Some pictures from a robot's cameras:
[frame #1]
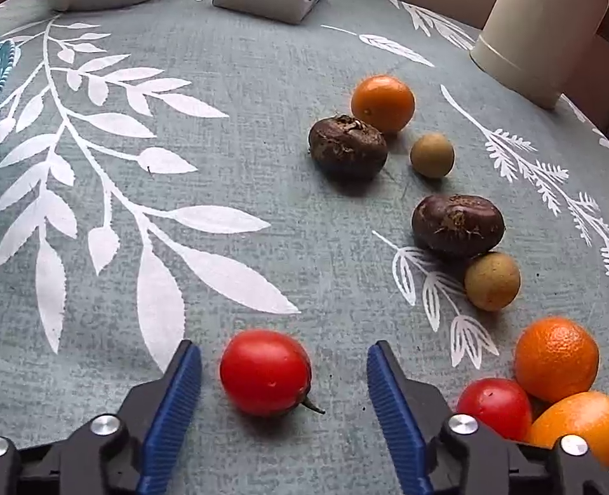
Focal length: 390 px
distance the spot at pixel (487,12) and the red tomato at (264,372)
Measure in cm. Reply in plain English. The actual distance between the spot at pixel (487,12) and the red tomato at (264,372) is close to 73.4 centimetres.
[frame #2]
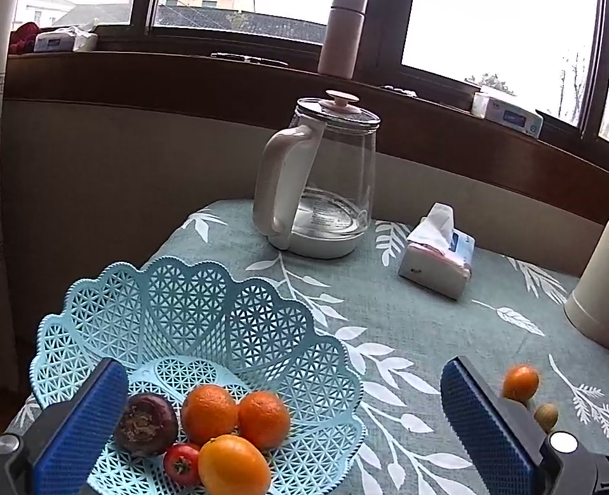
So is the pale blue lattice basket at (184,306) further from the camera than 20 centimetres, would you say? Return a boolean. True
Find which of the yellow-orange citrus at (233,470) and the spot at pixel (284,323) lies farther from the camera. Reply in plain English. Seen from the camera, of the yellow-orange citrus at (233,470) and the spot at pixel (284,323) the further one is the spot at pixel (284,323).
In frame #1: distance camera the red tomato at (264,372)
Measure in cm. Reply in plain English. The red tomato at (264,372) lies at roughly 10.4 centimetres from the camera.
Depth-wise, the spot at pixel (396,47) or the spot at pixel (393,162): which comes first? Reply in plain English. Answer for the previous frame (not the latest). Checking the spot at pixel (396,47) against the spot at pixel (393,162), the one with less depth is the spot at pixel (393,162).
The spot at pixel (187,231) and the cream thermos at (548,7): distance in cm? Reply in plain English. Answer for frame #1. The vector from the spot at pixel (187,231) to the cream thermos at (548,7) has a length of 42.4 centimetres.
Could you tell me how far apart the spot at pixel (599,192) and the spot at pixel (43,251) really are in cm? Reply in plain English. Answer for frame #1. The estimated distance from the spot at pixel (43,251) to the spot at pixel (599,192) is 40.8 centimetres.
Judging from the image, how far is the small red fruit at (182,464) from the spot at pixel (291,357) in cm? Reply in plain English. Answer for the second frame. Straight-line distance, the small red fruit at (182,464) to the spot at pixel (291,357): 13.3 centimetres.
